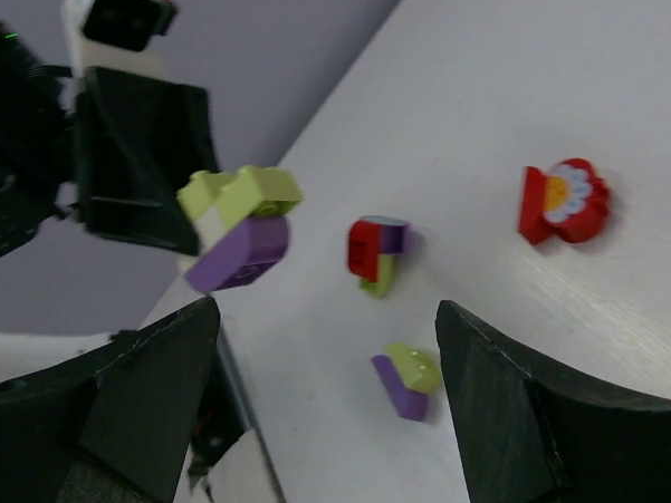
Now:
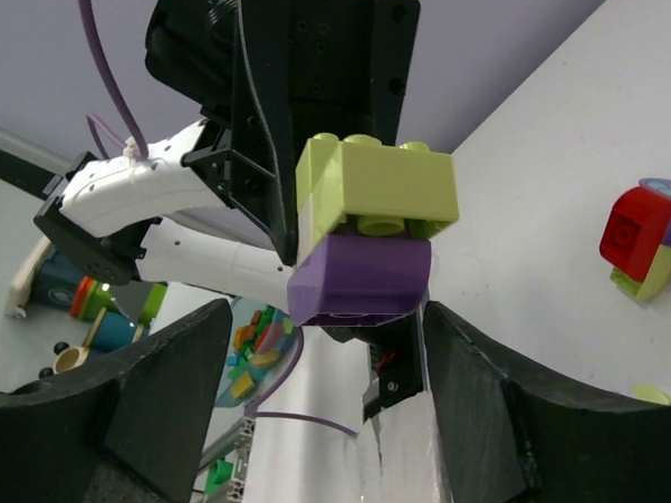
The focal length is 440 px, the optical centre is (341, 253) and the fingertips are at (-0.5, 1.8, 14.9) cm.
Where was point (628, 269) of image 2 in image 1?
[366, 275]
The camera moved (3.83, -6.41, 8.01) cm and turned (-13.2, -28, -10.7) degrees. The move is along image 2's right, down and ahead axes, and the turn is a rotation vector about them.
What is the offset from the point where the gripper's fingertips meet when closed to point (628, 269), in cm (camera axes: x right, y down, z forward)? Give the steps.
Match in image 1: (366, 275)
Lens distortion: small
Corrected for the turn = (366, 275) rotated by (13.2, 28, 10.7) degrees = (615, 194)
Disparity in y = 194 − 269 = -75 px
Pixels from centre = 194 − 253 = -59 px
Depth = (focal length × move down − pixels from centre × move ahead) / disparity = (440 × (-6.41) − (-59) × 8.01) / (-75) = (-2820.4 − (-472.59)) / (-75) = -2347.81 / (-75) = 31.3 cm
Right of the camera ≈ 20.7 cm
Down from the camera ≈ 1.2 cm
From the fingertips = (right, down, depth) − fingertips = (20.7, 1.2, 31.3) − (-0.5, 1.8, 14.9) = (21.2, -0.6, 16.4) cm
If I closed now, would that point be between the fingertips? no
